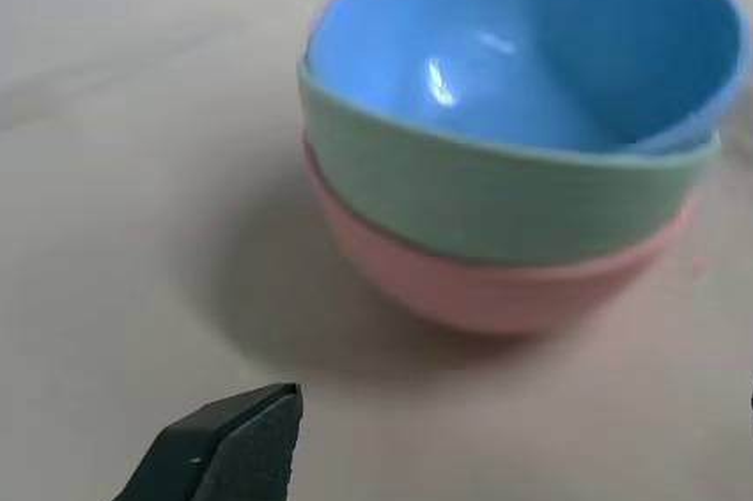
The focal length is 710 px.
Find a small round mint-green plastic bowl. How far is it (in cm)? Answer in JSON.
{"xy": [456, 195], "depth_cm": 17.7}
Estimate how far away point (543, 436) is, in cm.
22.7
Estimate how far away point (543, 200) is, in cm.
17.5
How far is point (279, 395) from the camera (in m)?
0.095
